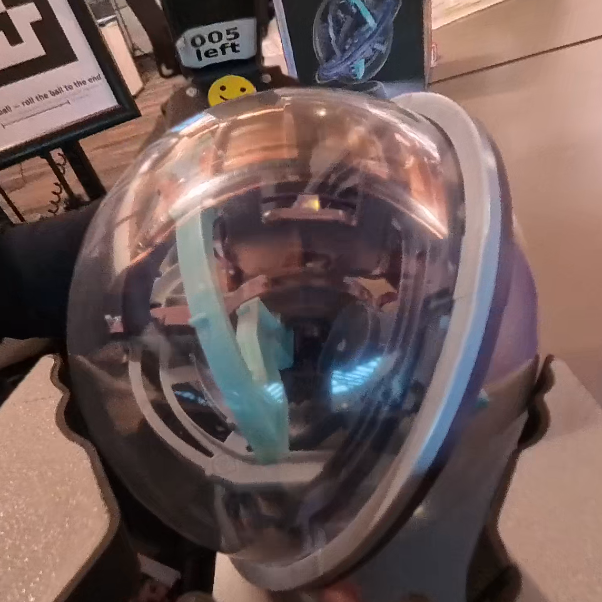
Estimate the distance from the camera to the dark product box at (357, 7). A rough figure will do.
56 cm.
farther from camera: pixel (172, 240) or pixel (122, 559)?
Pixel (172, 240).
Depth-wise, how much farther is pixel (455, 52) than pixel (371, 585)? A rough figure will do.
60 cm.
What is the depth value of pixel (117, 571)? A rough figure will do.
6 cm.
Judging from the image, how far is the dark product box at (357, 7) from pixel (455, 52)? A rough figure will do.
27 cm.
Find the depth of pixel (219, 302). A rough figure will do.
10 cm.
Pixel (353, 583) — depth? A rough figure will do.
15 cm.
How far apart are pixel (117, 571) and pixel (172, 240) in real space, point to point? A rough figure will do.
7 cm.
